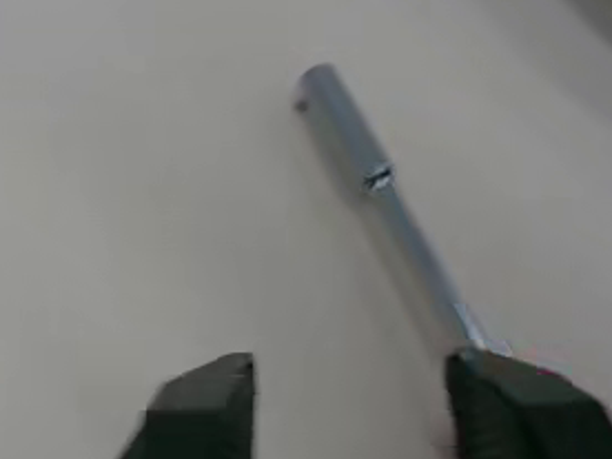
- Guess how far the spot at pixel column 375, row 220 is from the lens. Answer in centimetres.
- Roughly 20 cm.
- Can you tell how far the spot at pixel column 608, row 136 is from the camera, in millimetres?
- Roughly 212 mm.
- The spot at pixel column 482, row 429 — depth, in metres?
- Roughly 0.09 m.
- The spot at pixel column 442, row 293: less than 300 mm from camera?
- Yes.
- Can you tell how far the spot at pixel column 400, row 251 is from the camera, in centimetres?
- Roughly 20 cm.
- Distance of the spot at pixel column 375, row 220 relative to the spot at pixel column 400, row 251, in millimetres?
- Roughly 10 mm.
